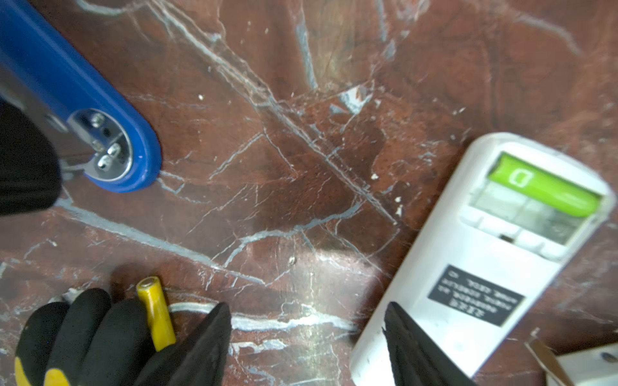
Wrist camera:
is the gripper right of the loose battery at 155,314 yes
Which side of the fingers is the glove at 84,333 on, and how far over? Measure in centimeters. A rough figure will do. left: 11 centimeters
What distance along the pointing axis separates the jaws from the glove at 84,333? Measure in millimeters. 5 millimeters
